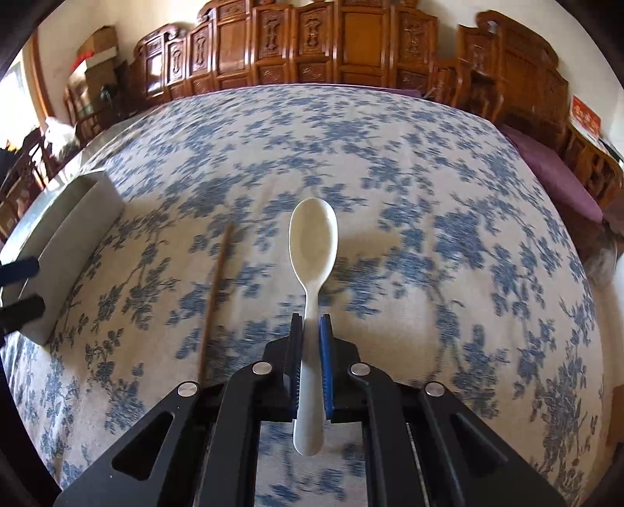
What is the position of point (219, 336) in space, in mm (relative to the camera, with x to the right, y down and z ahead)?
(-54, 43, 131)

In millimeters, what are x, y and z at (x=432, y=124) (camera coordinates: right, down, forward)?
(206, -235, 318)

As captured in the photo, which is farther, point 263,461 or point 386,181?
point 386,181

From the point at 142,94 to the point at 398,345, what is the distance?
2.137 meters

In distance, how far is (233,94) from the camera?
490 mm

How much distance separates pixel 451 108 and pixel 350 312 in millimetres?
564

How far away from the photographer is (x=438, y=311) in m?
0.133

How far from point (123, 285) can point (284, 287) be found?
138 mm

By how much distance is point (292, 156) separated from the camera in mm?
245

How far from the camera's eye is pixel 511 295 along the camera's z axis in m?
0.133

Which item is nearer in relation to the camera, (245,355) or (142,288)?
(245,355)

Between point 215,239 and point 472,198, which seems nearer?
point 215,239

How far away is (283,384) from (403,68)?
124.7 cm

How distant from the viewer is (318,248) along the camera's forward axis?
6.18 inches

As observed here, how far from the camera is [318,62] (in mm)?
867

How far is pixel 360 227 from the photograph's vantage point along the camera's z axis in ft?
0.579

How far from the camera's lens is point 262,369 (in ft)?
0.255

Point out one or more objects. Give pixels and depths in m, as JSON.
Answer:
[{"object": "white spoon", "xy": [312, 246], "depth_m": 0.158}, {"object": "brown chopstick", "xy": [212, 297], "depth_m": 0.147}]
